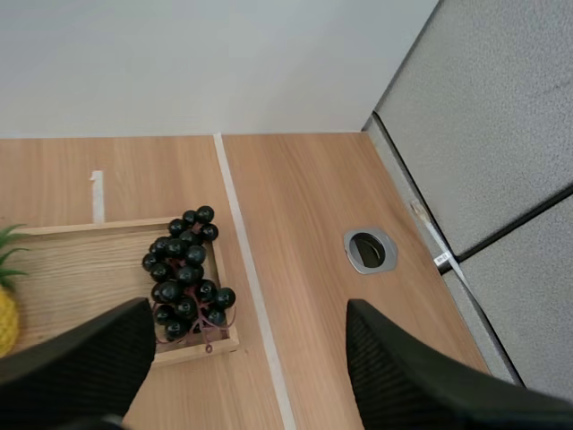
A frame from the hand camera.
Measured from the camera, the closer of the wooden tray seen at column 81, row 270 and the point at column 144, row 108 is the wooden tray seen at column 81, row 270.
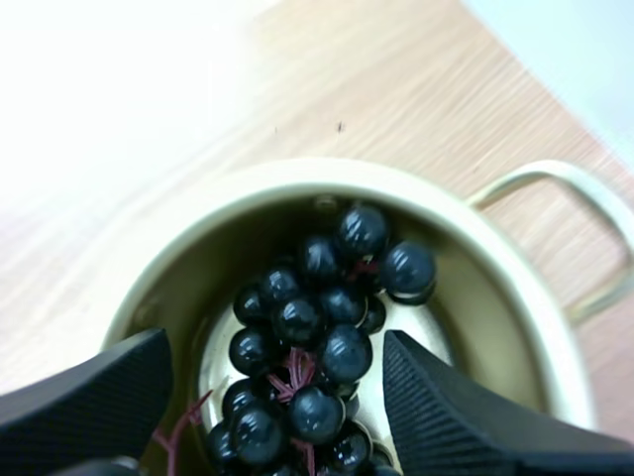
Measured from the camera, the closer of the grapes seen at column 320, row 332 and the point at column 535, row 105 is the grapes seen at column 320, row 332.
